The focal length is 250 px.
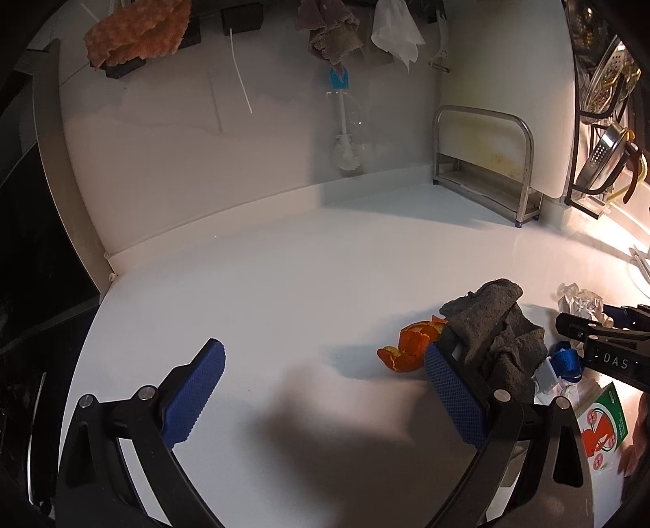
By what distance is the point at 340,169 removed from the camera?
404 mm

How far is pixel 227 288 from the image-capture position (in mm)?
273

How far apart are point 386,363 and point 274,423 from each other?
9.0 centimetres

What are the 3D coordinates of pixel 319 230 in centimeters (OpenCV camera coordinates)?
(-0.9, -5.9, 35.3)

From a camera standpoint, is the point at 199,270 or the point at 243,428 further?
the point at 199,270

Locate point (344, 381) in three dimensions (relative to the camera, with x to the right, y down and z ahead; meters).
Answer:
(0.014, 0.079, 0.166)

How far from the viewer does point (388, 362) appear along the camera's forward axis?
163 mm

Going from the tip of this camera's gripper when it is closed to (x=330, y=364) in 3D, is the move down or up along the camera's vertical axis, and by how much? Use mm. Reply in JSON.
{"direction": "down", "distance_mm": 35}

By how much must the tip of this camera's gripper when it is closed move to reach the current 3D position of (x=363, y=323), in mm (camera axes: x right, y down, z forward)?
(33, 9, 78)

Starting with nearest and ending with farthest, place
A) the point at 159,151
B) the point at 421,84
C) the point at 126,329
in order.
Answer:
the point at 126,329 → the point at 159,151 → the point at 421,84

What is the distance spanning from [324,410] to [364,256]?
7.15 inches

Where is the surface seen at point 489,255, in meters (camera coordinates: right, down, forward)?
(0.199, -0.020, 0.255)

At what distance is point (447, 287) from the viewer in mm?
226

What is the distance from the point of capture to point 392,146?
40.4 centimetres

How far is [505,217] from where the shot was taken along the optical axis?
0.321 m

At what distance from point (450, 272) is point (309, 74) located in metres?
0.347

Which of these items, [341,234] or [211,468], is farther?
[341,234]

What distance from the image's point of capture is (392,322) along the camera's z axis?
0.204m

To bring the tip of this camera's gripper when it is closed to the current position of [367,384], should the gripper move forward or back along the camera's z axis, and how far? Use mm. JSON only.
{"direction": "forward", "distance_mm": 31}

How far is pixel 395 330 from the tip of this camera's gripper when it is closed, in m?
0.089

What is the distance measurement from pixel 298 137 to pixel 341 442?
0.392 metres

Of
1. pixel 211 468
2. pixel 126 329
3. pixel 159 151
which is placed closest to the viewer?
pixel 211 468

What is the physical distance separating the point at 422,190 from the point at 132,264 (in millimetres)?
558

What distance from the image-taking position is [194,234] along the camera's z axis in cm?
37.1

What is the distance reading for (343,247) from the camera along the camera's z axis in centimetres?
30.7

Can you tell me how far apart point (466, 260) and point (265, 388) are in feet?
0.808
